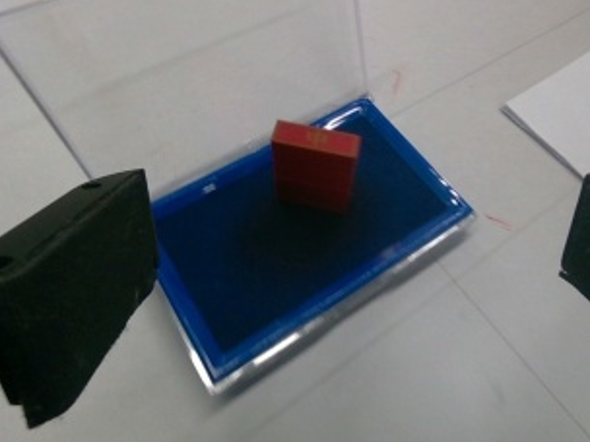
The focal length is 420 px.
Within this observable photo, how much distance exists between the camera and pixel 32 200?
0.212m

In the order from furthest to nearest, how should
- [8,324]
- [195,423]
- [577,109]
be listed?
[577,109], [195,423], [8,324]

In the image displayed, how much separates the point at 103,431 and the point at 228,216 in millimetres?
95

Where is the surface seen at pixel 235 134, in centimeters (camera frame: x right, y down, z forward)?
(-3.1, -4.6, 22.7)

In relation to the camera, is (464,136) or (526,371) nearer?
(526,371)

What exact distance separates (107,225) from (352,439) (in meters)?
0.128

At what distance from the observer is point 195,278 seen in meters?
0.176

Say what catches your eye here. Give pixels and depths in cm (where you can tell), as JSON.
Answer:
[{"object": "open blue ink pad case", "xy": [309, 254], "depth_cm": 17.9}, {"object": "clear lid", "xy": [183, 80]}, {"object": "small red block", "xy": [313, 165], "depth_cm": 16.3}]

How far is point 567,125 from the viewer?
226mm

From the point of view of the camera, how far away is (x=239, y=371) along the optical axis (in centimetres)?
15.8

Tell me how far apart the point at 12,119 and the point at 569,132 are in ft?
0.996

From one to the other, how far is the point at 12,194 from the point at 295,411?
16.9cm

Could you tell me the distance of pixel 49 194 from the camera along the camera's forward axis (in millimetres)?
213

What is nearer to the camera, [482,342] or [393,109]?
[482,342]

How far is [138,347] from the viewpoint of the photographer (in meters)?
0.177

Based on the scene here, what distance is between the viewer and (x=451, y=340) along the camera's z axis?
174 millimetres

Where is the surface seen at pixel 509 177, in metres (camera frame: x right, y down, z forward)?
(0.113, -0.023, 0.212)

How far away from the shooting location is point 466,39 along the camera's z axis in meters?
0.262
